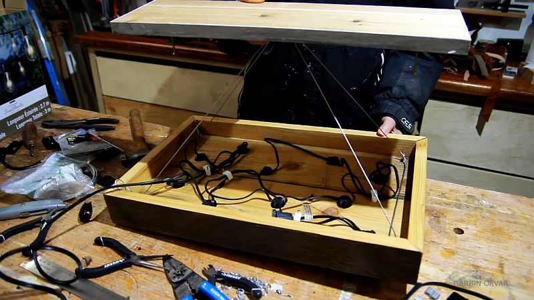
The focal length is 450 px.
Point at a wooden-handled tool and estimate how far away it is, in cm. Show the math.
Position in the image: (137, 140)
Opposite edges: (132, 165), (138, 109)
Size in pixels = sqrt((138 - 132)^2 + (165 - 109)^2) = 56 px
Physical size: about 13.7 cm
Depth = focal length * physical size / size in pixels = 450 * 13.7 / 56 = 110.1 cm
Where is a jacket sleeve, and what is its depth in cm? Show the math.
Position in the image: (406, 87)
Opposite edges: (379, 120), (424, 53)
Size in pixels = sqrt((424 - 379)^2 + (120 - 53)^2) = 81 px
Physical size: about 19.2 cm
Depth = focal length * physical size / size in pixels = 450 * 19.2 / 81 = 106.7 cm
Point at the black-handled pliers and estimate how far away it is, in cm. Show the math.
Position in the image: (118, 263)
Opposite edges: (76, 269), (170, 255)
Size in pixels = sqrt((170 - 76)^2 + (269 - 255)^2) = 95 px
Physical size: about 16.1 cm
Depth = focal length * physical size / size in pixels = 450 * 16.1 / 95 = 76.3 cm
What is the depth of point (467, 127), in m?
1.489
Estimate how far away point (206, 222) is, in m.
0.767
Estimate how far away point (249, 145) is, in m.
1.062
